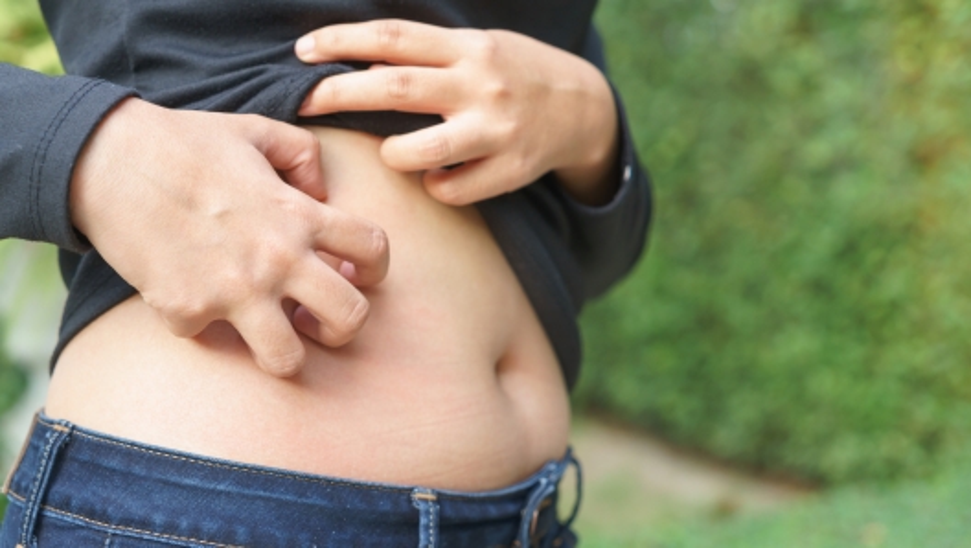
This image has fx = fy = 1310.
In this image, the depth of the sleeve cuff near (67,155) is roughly 60.4 centimeters.
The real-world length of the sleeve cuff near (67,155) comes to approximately 7.8 centimeters.
